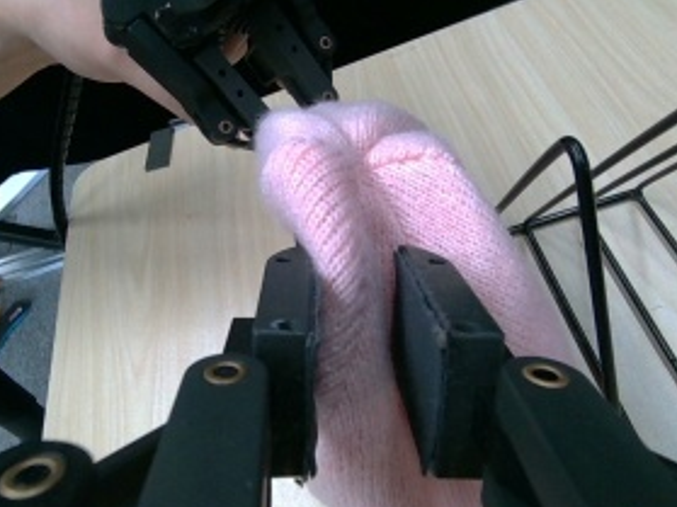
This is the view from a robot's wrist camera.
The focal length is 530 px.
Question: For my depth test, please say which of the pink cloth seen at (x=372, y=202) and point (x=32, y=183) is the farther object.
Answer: point (x=32, y=183)

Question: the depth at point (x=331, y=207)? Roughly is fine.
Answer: 12 cm

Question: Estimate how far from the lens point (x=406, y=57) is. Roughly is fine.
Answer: 42 cm

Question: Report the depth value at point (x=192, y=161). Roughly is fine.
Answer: 42 cm

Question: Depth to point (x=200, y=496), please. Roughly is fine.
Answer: 5 cm

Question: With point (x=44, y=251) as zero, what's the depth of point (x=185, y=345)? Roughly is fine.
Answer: -103 cm

